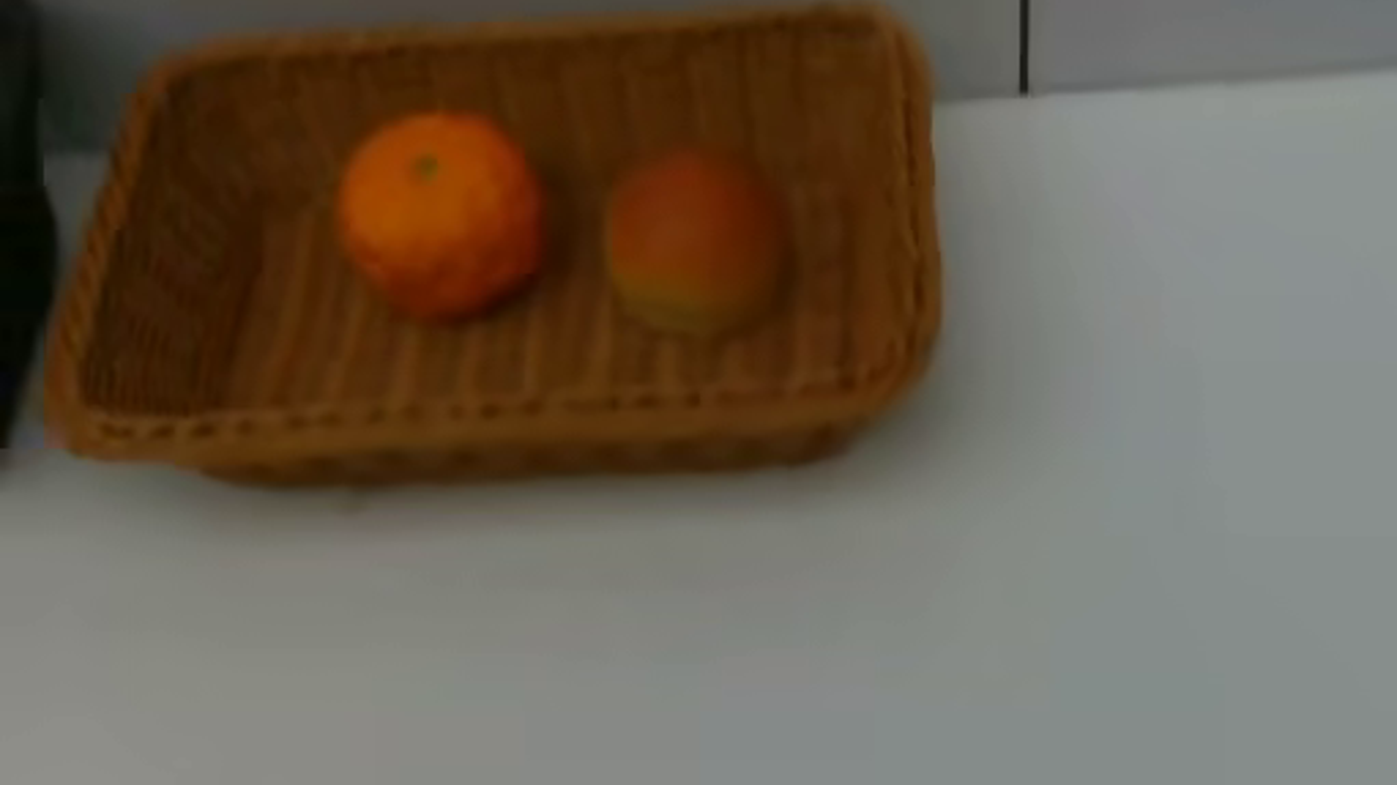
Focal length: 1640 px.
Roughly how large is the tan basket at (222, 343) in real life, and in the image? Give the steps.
Actual size ≈ 29.0 cm
Opposite edges: (76, 278), (933, 228)
Size in the image = √((933 − 76)² + (278 − 228)²) = 858 px
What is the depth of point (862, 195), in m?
0.620
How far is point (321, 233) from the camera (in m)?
0.652
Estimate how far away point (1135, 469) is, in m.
0.580
